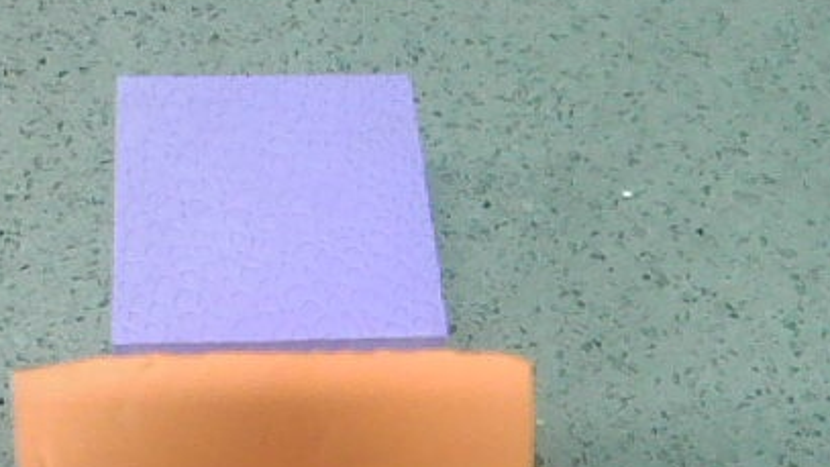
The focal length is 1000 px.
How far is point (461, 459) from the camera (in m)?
0.108
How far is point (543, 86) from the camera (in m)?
0.285
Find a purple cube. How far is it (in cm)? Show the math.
Location: (272, 196)
Endpoints: (117, 213), (429, 213)
Span in pixels = 429 - 117 = 312 px
True span: about 5.9 cm
Distance = focal length * true span / span in pixels = 1000 * 5.9 / 312 = 18.9 cm
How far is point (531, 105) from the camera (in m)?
0.281
